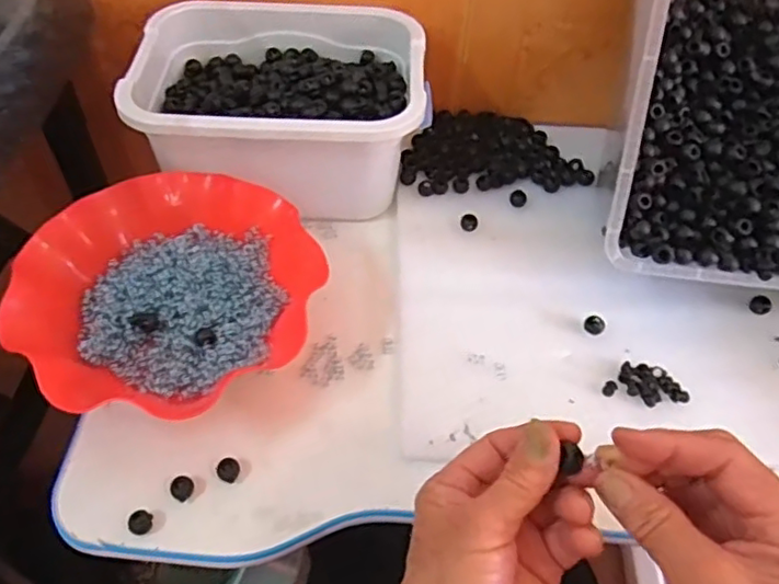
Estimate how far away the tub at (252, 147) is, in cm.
60.7
